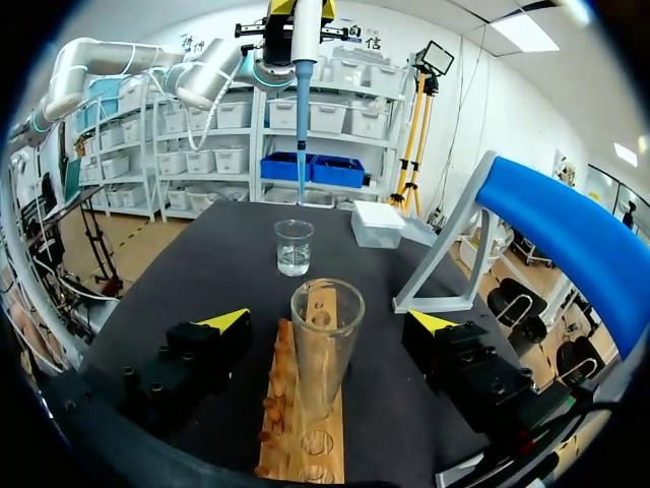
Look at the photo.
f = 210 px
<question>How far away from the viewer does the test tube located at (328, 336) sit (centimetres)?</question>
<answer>~6.2 cm.</answer>
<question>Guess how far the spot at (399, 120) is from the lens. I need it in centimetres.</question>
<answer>~170.1 cm.</answer>
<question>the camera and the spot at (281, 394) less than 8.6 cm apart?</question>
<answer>No.</answer>
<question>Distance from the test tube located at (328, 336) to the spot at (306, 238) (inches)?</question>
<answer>~11.1 in.</answer>
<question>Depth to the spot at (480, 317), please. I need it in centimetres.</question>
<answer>~30.8 cm.</answer>
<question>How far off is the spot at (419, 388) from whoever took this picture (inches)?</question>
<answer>~7.9 in.</answer>
